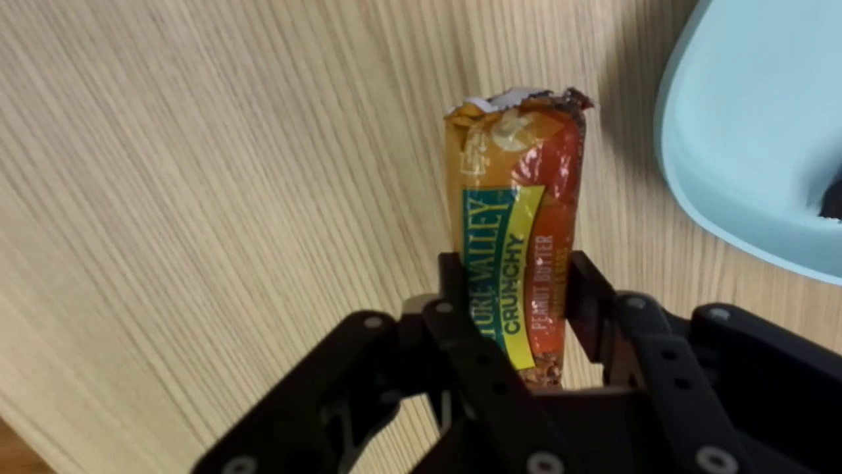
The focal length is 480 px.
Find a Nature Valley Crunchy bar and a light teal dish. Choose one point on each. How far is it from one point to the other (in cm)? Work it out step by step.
Nature Valley Crunchy bar: pixel (516, 132), depth ~ 12.8 cm
Light teal dish: pixel (750, 96), depth ~ 20.4 cm
Gap across the image ~ 11.8 cm
Depth gap = 20.4 - 12.8 = 7.6 cm
Straight-line distance = sqrt(gap across the image**2 + depth gap**2) = sqrt(11.8**2 + 7.6**2) = 14.0 cm
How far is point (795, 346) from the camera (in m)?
0.106
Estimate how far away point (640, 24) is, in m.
0.192
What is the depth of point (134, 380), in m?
0.262
